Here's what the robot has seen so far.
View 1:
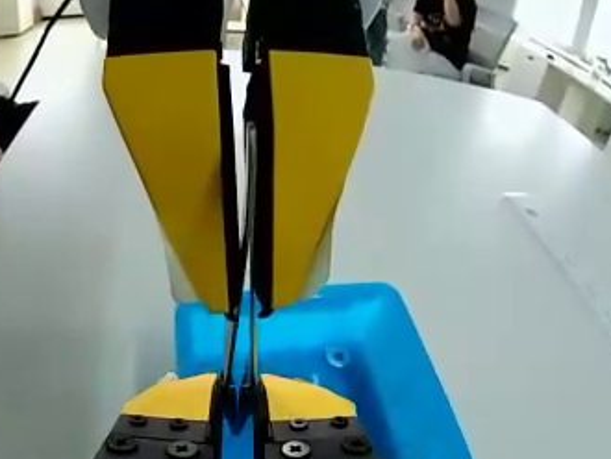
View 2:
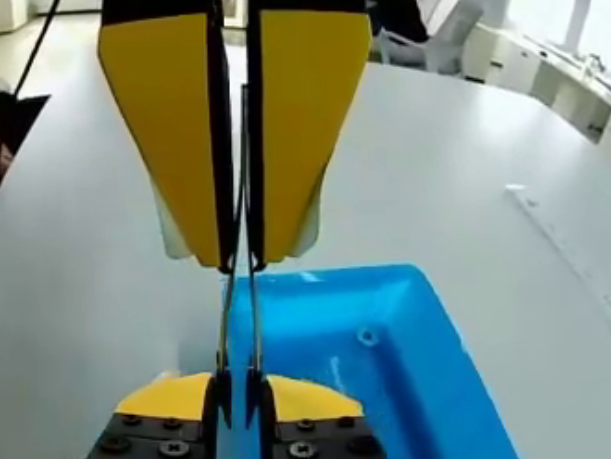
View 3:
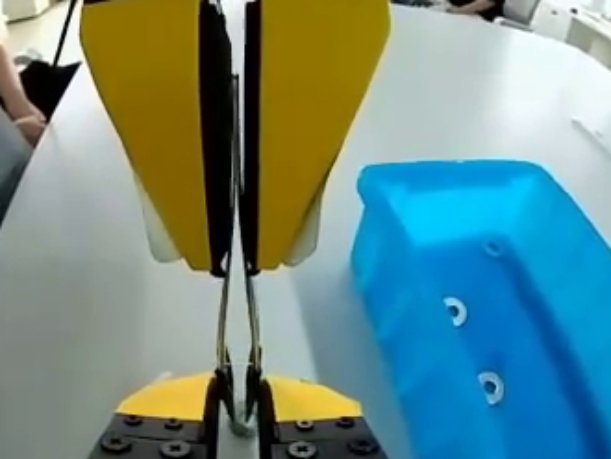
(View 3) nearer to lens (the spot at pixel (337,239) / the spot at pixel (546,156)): The spot at pixel (337,239)
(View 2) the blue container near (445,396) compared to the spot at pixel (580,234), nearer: The blue container near (445,396)
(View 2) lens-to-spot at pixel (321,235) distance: 32 centimetres
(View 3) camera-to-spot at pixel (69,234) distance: 18 centimetres
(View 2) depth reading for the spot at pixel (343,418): 8 centimetres
